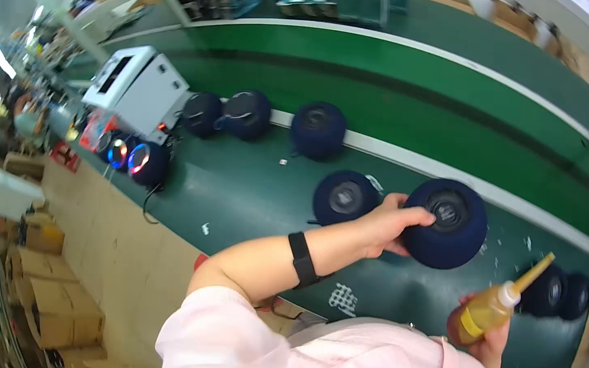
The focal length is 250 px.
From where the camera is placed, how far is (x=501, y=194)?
0.428 m

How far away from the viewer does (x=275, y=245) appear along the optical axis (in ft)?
1.007

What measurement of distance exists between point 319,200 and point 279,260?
22.8 centimetres

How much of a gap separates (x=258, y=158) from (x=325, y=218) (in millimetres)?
258

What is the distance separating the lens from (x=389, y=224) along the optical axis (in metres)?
0.288

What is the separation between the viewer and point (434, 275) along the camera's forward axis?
0.461 m

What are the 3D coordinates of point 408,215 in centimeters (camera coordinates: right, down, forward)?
(14.2, 3.9, 28.8)

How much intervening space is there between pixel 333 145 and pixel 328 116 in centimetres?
6.8

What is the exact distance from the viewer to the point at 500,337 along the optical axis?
0.674ft

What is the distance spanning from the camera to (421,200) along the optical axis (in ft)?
1.023

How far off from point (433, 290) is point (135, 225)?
5.925 ft

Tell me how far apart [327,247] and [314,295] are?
27.3cm

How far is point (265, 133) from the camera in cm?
64.3

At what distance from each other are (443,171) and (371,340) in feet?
1.447

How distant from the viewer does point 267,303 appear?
1249 mm

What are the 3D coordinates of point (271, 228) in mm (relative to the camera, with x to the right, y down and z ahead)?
(-56, 107, 589)

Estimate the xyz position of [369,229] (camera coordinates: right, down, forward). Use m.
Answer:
(0.091, 0.054, 0.289)

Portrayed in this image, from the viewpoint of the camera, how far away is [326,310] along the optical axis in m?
0.489
